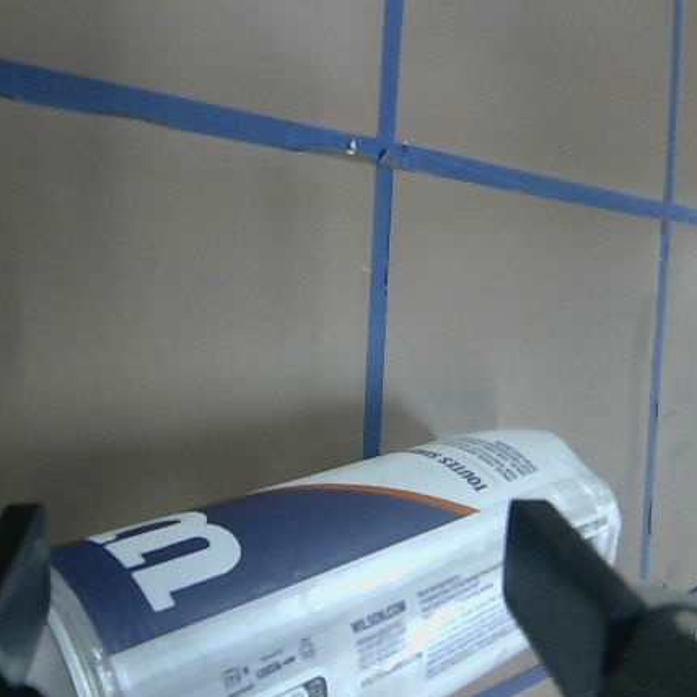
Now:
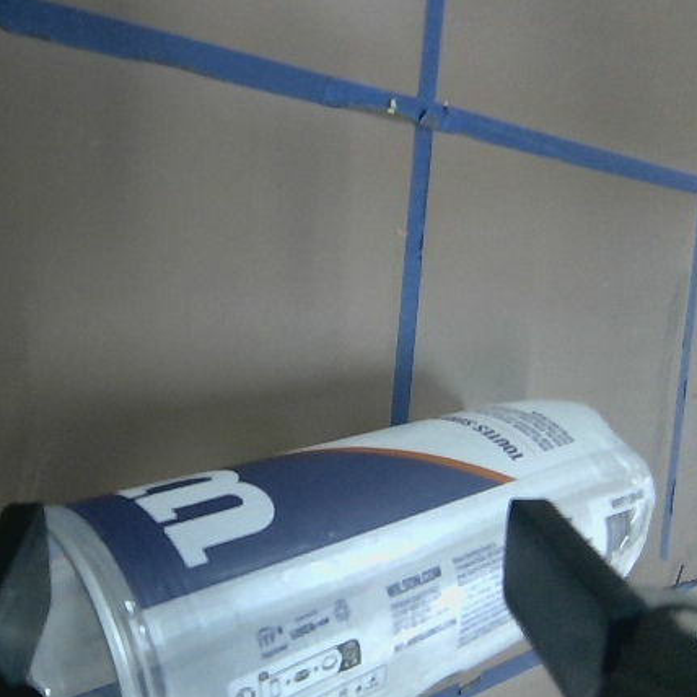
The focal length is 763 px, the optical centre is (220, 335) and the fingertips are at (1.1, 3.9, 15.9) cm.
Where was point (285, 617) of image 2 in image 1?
[251, 657]
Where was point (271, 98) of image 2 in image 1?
[233, 145]
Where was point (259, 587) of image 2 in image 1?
[225, 628]
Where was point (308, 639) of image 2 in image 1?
[274, 678]
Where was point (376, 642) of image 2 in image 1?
[343, 678]
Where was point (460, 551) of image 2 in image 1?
[424, 584]
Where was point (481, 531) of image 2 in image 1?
[445, 564]
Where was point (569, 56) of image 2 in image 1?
[525, 91]
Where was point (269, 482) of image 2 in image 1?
[236, 523]
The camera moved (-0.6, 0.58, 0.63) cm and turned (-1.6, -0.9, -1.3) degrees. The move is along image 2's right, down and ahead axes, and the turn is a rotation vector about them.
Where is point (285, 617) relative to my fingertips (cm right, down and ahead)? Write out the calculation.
In image 1: (251, 657)
Lens distortion: small
Corrected for the turn = (251, 657) rotated by (1.6, 0.9, 1.3) degrees = (256, 633)
Parallax in x = 256 - 285 = -29 px
Pixels from centre = 256 - 220 = 36 px
Depth = (focal length * move right - pixels from centre * move ahead) / parallax = (763 * (-0.6) - 36 * 0.63) / (-29) = (-457.8 - 22.68) / (-29) = -480.48 / (-29) = 16.6 cm
Right of the camera = (x - centre x) * depth / focal length = (285 - 220) * 16.6 / 763 = 1.4 cm
Down from the camera = (y - centre y) * depth / focal length = (617 - 335) * 16.6 / 763 = 6.1 cm
Offset = (right, down, depth) - fingertips = (1.4, 6.1, 16.6) - (1.1, 3.9, 15.9) = (0.3, 2.2, 0.7) cm
Is that point where the fingertips would close? no
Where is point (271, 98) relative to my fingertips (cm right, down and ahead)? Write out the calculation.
In image 1: (233, 145)
Lens distortion: small
Corrected for the turn = (233, 145) rotated by (1.6, 0.9, 1.3) degrees = (250, 123)
Parallax in y = 123 - 98 = 25 px
Pixels from centre = 123 - 335 = -212 px
Depth = (focal length * move down - pixels from centre * move ahead) / parallax = (763 * 0.58 - (-212) * 0.63) / 25 = (442.54 - (-133.56)) / 25 = 576.1 / 25 = 23.0 cm
Right of the camera = (x - centre x) * depth / focal length = (271 - 220) * 23.0 / 763 = 1.5 cm
Down from the camera = (y - centre y) * depth / focal length = (98 - 335) * 23.0 / 763 = -7.1 cm
Offset = (right, down, depth) - fingertips = (1.5, -7.1, 23.0) - (1.1, 3.9, 15.9) = (0.4, -11.0, 7.1) cm
Is that point where the fingertips would close? no
